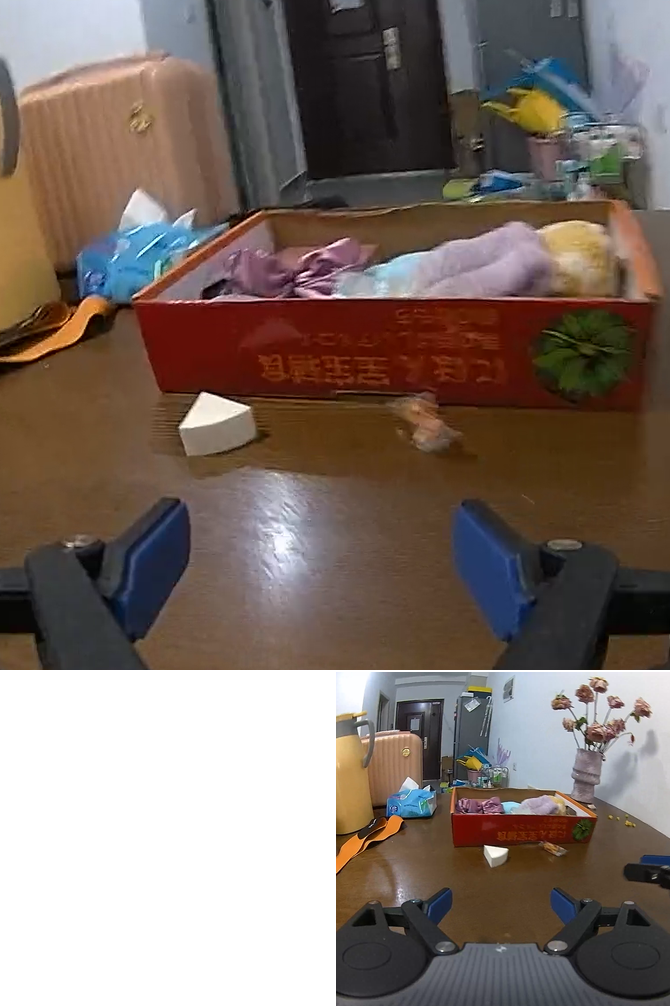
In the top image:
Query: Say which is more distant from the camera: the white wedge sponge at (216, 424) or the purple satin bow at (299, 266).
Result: The purple satin bow
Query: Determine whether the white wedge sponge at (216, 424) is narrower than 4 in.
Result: Yes
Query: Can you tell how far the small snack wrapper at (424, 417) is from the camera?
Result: About 14.2 in
